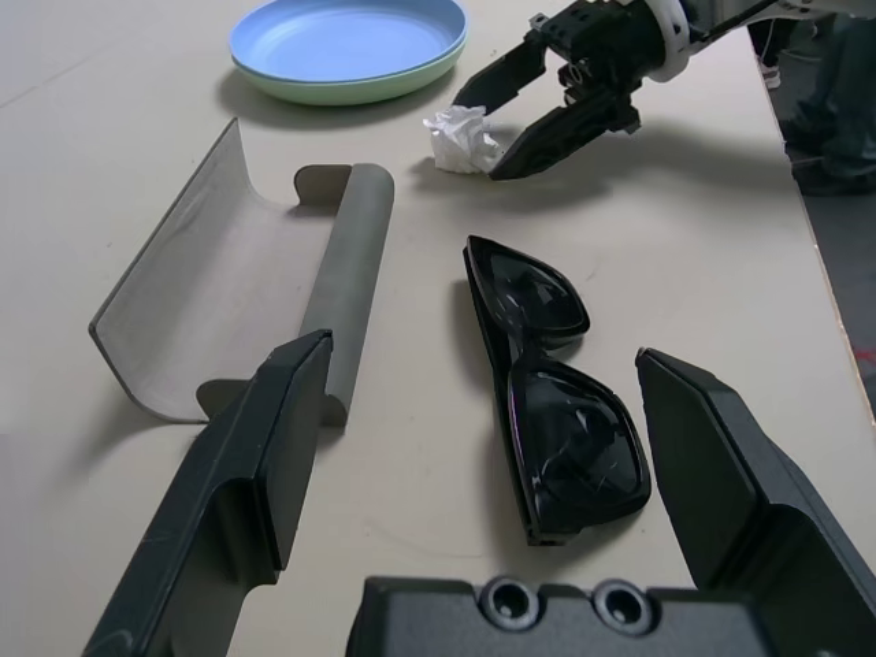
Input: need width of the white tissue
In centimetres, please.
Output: 3.6 cm
